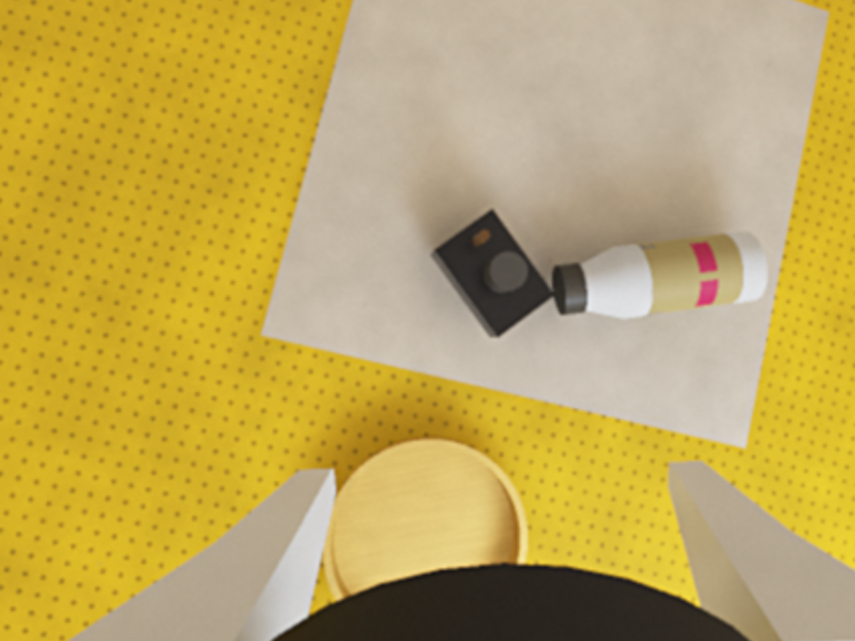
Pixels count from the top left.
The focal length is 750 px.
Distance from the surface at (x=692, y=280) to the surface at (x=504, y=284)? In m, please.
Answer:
0.11
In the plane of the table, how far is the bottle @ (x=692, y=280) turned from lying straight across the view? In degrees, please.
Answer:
8
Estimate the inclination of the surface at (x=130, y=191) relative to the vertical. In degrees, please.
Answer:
90
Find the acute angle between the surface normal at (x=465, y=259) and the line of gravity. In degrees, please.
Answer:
0
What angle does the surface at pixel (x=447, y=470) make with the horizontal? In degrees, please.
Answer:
0
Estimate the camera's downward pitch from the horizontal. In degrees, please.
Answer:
85
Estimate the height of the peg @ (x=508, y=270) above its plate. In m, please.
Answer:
0.02
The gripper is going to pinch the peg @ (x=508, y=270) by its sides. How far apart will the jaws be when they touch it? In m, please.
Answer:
0.02
